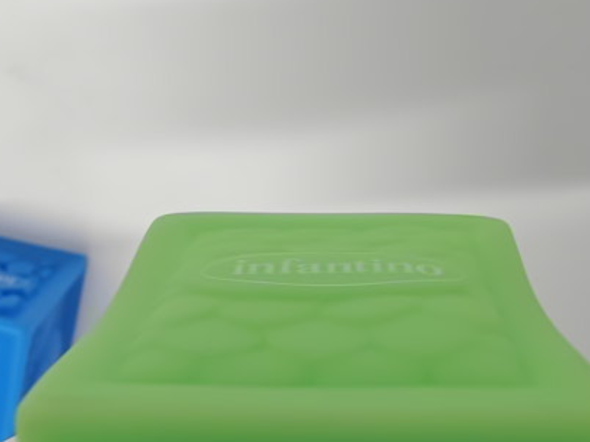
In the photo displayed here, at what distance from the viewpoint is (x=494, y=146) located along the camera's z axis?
238 mm

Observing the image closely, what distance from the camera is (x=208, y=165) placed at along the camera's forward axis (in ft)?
0.810

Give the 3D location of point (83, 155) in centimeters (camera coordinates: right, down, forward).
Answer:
(-6.9, -2.2, 24.9)

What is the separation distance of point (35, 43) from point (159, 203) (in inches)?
2.50

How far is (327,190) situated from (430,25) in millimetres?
63

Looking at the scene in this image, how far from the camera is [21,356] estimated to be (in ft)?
0.721

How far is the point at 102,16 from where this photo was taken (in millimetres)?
233

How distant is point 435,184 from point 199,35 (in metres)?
0.090

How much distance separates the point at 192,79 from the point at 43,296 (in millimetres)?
82

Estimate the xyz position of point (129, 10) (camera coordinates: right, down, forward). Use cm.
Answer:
(-5.1, -6.6, 23.2)

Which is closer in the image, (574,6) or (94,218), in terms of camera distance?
(574,6)

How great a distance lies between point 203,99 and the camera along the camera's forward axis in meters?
0.240

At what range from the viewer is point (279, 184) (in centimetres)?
24.7

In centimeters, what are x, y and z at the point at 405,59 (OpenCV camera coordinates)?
(3.5, -5.1, 23.1)

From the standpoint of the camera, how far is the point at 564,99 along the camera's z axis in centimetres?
23.2

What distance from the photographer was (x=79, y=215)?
0.256 m

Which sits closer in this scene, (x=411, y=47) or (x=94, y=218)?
(x=411, y=47)

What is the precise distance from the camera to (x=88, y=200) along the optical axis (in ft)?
0.833

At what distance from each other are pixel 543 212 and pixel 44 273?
16.6cm

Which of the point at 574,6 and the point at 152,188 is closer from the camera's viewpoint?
the point at 574,6

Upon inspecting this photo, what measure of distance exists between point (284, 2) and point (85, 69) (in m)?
0.067
